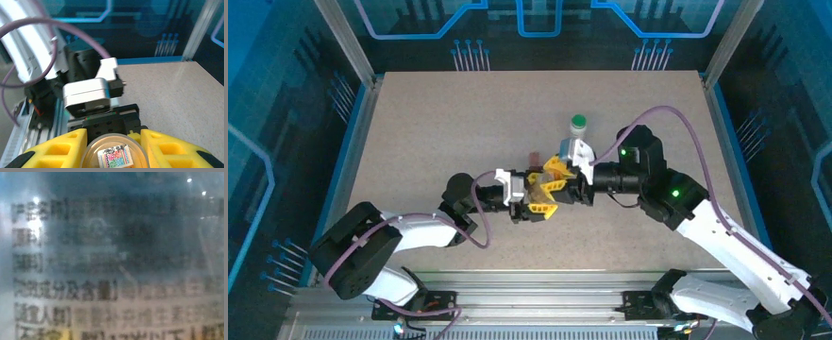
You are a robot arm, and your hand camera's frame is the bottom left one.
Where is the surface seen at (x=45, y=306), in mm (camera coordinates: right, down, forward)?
(-11, 8, 49)

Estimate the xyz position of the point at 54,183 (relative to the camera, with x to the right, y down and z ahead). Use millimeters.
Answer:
(-10, -12, 48)

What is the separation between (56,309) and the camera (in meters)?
0.048

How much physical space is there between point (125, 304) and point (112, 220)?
1.4 cm

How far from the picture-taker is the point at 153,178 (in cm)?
4.6

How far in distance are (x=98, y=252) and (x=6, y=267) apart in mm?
18

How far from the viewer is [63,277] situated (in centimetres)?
4.8

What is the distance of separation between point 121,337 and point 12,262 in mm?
23

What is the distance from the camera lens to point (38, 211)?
5.0 centimetres

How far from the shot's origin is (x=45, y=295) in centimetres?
4.9

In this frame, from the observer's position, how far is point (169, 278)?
0.046 meters

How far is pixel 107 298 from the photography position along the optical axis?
0.046m

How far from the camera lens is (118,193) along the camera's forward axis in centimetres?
4.6

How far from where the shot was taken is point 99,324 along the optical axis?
47mm

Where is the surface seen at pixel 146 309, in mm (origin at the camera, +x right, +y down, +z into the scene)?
(6, 9, 46)
